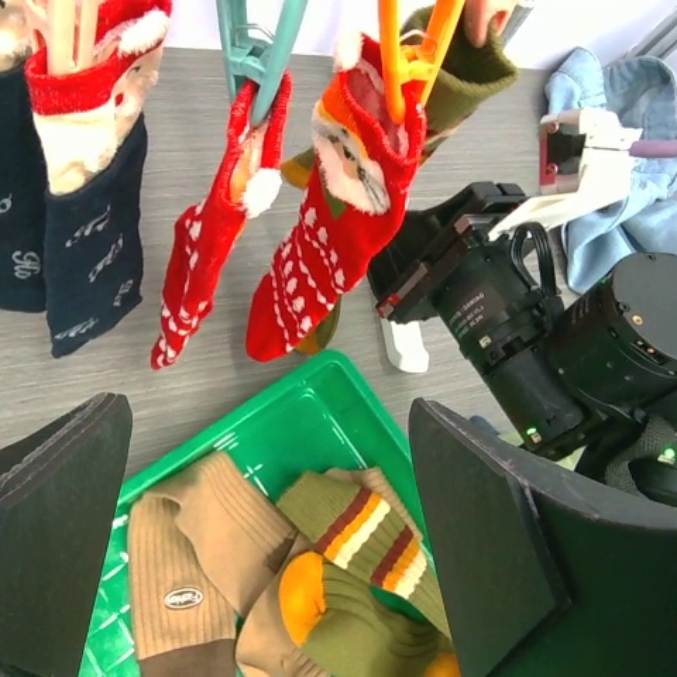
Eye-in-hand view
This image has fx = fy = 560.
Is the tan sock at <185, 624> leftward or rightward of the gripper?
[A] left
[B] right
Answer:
[A] left
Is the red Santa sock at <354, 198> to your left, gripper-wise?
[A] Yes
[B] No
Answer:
[B] No
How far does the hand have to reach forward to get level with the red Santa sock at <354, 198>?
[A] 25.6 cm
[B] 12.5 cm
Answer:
[B] 12.5 cm
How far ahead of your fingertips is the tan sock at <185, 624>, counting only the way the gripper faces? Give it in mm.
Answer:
14 mm
